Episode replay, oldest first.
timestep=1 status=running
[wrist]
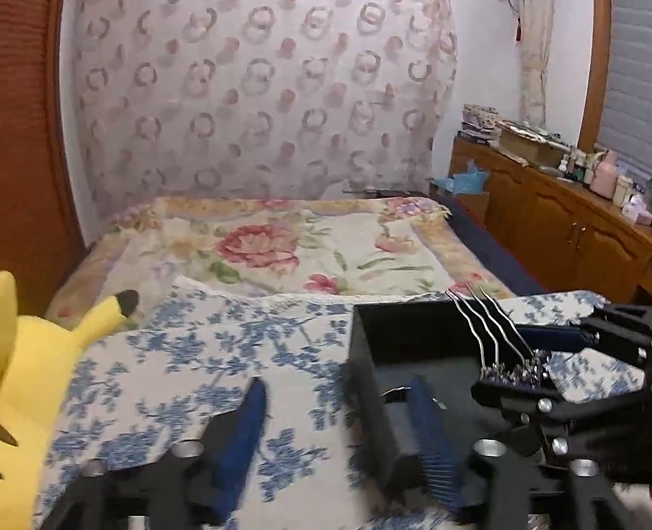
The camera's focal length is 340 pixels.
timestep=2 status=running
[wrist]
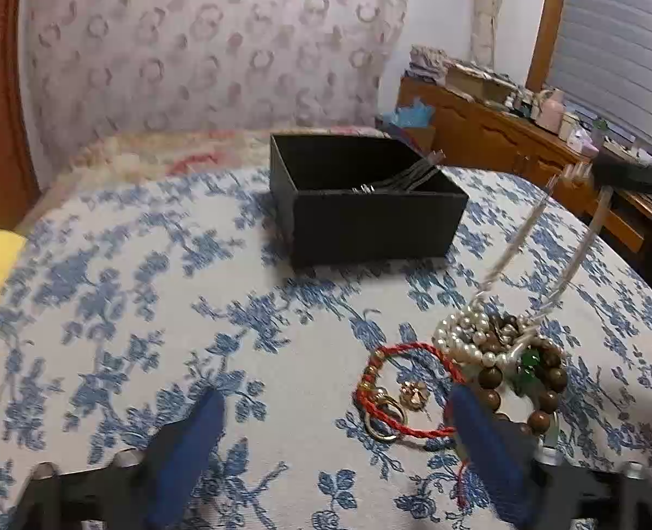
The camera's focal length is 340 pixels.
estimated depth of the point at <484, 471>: 0.07 meters
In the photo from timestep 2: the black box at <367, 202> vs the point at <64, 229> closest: the black box at <367, 202>
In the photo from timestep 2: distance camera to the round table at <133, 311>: 0.18 meters
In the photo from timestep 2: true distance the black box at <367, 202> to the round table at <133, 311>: 0.16 meters
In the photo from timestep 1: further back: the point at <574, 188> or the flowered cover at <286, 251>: the point at <574, 188>
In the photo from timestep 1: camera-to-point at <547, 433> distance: 0.11 meters
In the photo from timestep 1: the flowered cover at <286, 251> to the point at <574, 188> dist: 1.39 meters
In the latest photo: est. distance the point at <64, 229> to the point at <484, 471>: 0.35 meters
